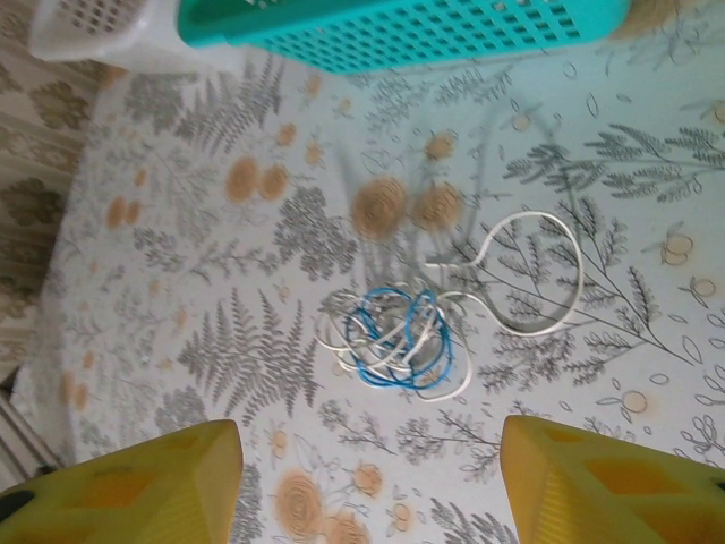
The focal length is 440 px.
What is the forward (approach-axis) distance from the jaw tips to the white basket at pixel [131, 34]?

approximately 0.272 meters

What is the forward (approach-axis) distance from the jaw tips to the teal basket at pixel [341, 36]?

approximately 0.204 meters

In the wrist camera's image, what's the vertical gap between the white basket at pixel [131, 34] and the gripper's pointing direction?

0.092 meters up

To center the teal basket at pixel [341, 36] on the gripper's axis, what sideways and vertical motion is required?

0.013 meters to the left / 0.086 meters up

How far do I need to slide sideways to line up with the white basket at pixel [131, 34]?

0.159 meters to the left

